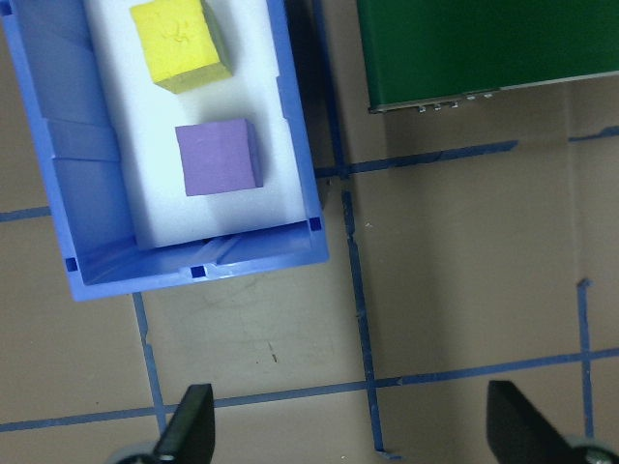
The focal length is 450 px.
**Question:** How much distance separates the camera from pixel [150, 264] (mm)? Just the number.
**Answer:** 400

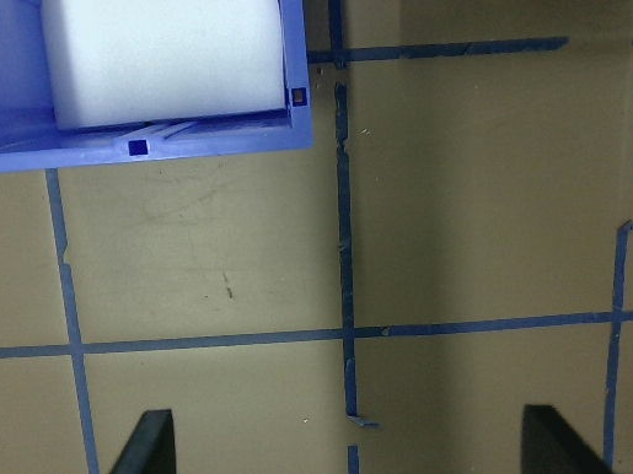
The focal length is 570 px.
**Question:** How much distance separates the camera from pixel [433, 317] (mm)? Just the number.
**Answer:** 509

